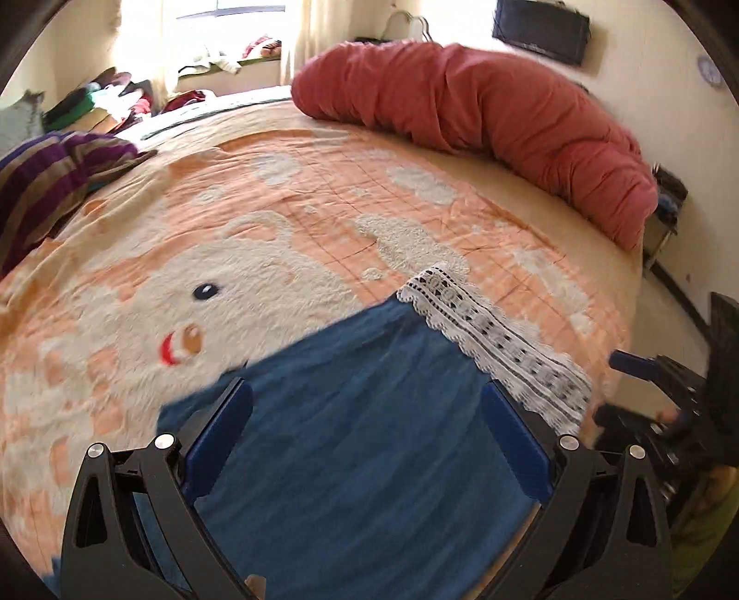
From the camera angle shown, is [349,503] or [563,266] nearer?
[349,503]

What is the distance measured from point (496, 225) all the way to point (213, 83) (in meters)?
2.727

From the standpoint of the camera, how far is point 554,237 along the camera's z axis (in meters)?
0.388

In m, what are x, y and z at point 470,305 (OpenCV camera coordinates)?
(0.095, 0.001, 0.248)

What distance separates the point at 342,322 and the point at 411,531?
0.563 ft

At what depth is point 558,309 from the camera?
271mm

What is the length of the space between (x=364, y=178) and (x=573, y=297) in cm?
37.7

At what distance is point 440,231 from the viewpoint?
366mm

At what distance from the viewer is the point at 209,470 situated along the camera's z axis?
0.067m

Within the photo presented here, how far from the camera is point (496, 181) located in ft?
1.698

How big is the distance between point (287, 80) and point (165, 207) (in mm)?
2647

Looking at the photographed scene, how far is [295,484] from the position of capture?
0.498 ft

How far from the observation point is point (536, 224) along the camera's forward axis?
1.338 ft

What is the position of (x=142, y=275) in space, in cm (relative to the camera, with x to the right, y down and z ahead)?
(-28.2, -3.6, 27.4)

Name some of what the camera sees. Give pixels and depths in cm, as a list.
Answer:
- long red duvet roll (485, 111): 47.4 cm

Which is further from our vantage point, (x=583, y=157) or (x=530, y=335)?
(x=583, y=157)

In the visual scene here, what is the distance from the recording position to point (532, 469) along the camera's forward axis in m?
0.064

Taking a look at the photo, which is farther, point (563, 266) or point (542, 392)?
point (563, 266)
